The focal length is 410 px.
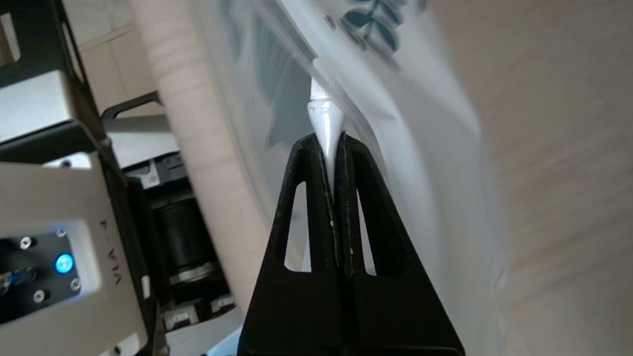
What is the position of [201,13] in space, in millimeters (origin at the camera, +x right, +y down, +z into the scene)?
(-80, -114, 276)

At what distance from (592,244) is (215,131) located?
246mm

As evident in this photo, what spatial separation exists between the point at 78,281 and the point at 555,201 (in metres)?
0.413

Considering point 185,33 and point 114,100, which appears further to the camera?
point 114,100

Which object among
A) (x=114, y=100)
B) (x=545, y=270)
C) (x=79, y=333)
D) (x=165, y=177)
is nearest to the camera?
(x=545, y=270)

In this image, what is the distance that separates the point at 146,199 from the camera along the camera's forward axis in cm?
52.7

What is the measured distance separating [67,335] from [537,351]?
1.014ft

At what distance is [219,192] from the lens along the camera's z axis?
27.1 cm

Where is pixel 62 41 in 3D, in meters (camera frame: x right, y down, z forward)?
(-0.261, -0.140, 0.401)

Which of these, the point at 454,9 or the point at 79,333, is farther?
the point at 79,333

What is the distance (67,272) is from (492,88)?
41.5 cm

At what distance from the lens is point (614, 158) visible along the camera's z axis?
26.2 centimetres

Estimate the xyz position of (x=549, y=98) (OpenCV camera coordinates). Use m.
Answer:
(0.146, -0.051, 0.266)

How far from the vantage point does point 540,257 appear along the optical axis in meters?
0.260

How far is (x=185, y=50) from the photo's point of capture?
10.86 inches

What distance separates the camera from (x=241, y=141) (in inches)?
10.67

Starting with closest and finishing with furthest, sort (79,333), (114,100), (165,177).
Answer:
1. (79,333)
2. (165,177)
3. (114,100)

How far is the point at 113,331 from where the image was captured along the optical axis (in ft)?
1.132

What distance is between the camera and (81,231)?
0.352 meters

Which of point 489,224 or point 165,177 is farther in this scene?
point 165,177

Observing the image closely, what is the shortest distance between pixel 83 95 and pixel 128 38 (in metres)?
0.809

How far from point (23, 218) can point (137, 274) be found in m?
0.150

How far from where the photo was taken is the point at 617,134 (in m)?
0.263
